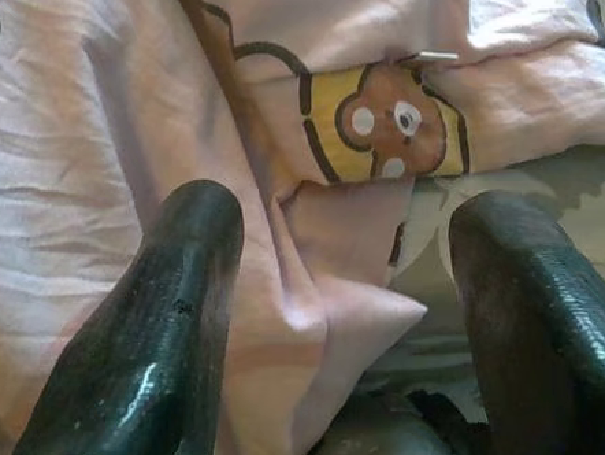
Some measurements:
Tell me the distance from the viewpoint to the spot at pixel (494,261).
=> It's 8.3 centimetres away.
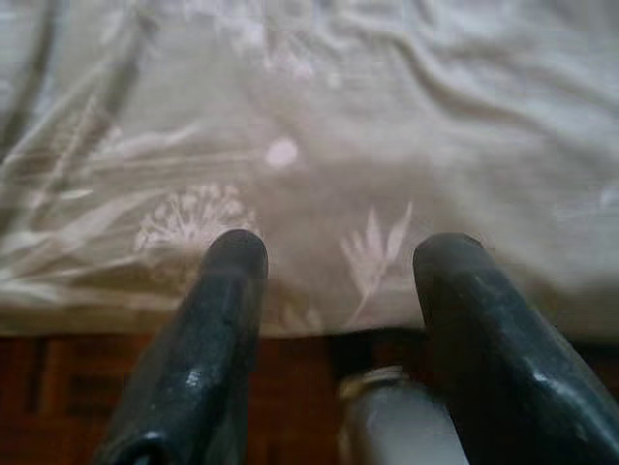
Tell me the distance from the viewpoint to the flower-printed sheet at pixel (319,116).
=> It's 27.5 centimetres away.
